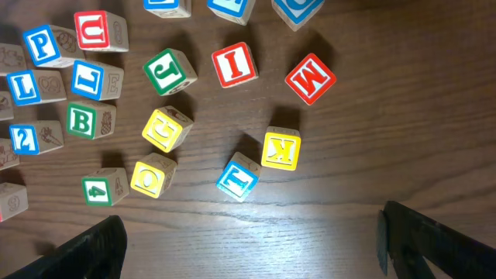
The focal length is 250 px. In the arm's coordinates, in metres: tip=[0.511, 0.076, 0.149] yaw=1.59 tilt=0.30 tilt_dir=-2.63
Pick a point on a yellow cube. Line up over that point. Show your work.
Yellow cube: at (169, 125)
Spot straight below the gripper: (266, 155)
Error right in the image ≈ -0.087 m
Error up in the image ≈ 0.024 m
Image right, in the arm's axes = (cos(yaw), sin(yaw)) = (cos(1.59), sin(1.59)) = (-0.019, 1.000)
Image up, in the arm's axes = (-sin(yaw), cos(yaw)) = (-1.000, -0.019)
Move = error right * image right + error up * image up = -0.087 * (-0.019, 1.000) + 0.024 * (-1.000, -0.019) = (-0.022, -0.087) m
Target = tip + move = (0.511, 0.076) + (-0.022, -0.087) = (0.489, -0.011) m
Length of the move = sqrt((-0.022)^2 + (-0.087)^2) = 0.090 m
Lined up before the move (within 0.02 m)? 0.090 >= 0.02, so no
